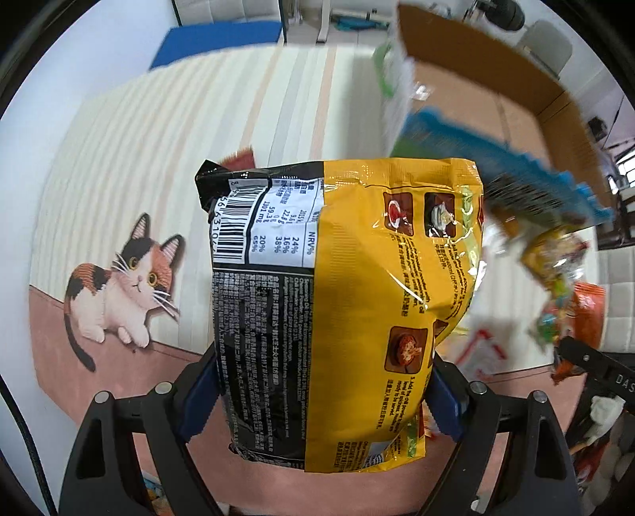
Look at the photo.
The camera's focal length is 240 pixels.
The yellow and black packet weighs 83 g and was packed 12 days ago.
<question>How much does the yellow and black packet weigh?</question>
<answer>83 g</answer>
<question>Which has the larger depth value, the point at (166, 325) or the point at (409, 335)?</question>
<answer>It would be the point at (166, 325).</answer>
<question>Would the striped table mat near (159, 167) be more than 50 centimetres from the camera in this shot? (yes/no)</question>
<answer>No.</answer>
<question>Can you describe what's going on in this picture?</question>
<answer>A black two-fingered gripper is at a yellow and black food packet, seen from its back with a barcode and printed text. Behind it is a table covering with stripes and a cartoon calico cat, along with an open cardboard box and some small colourful snack packets. Parts of a room with pale seats show around the edges.</answer>
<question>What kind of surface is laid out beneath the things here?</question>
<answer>A table with a striped, cat-print cover</answer>
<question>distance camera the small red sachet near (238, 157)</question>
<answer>25.7 centimetres or so.</answer>
